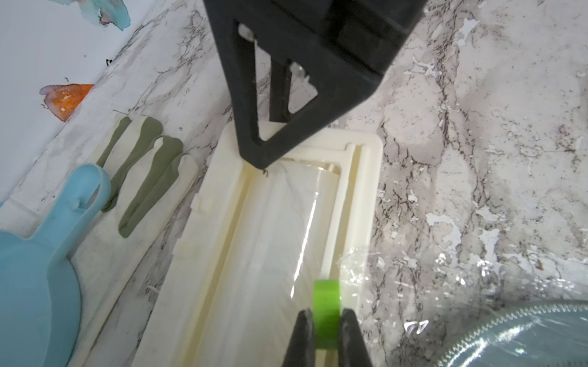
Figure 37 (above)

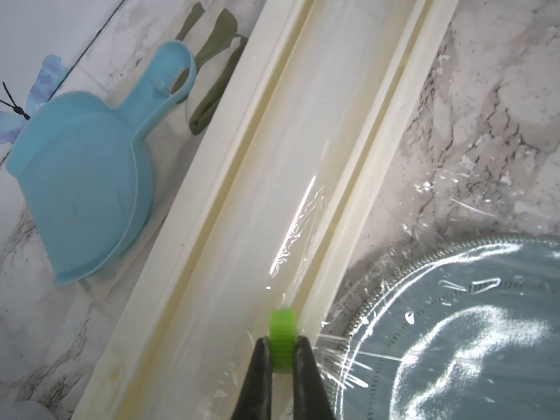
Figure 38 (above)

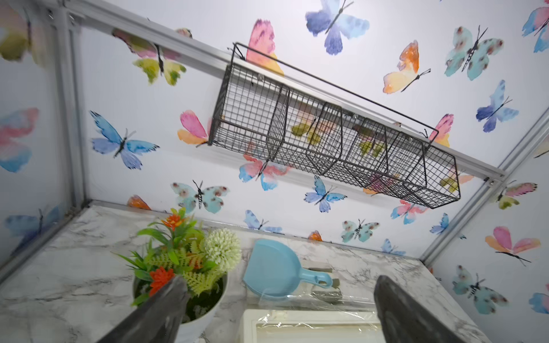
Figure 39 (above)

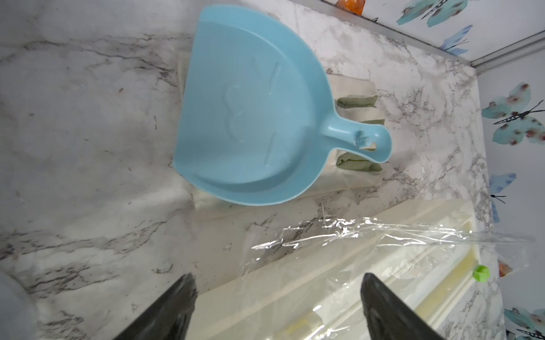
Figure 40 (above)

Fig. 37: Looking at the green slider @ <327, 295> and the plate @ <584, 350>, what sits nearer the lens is the green slider.
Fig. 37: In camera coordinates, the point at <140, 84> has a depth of 12 inches.
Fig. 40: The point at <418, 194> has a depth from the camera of 13 inches.
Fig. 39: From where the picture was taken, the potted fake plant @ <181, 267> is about 10 inches away.
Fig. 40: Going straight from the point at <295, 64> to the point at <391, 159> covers 8 inches.
